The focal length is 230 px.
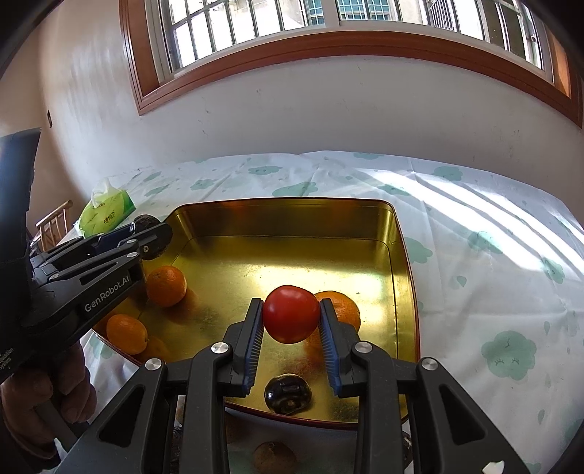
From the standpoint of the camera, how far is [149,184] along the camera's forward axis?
0.505 meters

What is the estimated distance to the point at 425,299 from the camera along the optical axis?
0.160 metres

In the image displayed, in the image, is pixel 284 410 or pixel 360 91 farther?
pixel 360 91

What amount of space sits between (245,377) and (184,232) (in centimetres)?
22.9

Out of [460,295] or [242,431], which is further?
[460,295]

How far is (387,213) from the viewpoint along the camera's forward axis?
0.185 m

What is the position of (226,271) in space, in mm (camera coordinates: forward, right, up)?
(219, -65, -23)

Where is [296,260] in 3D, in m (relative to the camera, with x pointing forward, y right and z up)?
(0.216, 0.005, -0.011)

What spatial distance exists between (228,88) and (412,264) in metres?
0.637

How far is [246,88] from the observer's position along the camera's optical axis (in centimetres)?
49.1

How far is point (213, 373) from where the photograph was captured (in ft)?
0.209

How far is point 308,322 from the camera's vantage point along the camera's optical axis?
4.17 inches

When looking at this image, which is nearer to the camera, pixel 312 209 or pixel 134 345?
pixel 134 345

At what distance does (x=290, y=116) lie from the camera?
0.513m

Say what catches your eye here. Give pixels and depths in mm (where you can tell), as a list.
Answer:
- brown fruit [274,456]
- red tomato [291,314]: 104 mm
- dark shiny fruit [287,394]: 107 mm

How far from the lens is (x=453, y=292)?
0.156 metres

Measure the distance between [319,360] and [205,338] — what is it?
9.3 cm

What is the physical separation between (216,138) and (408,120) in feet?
1.840
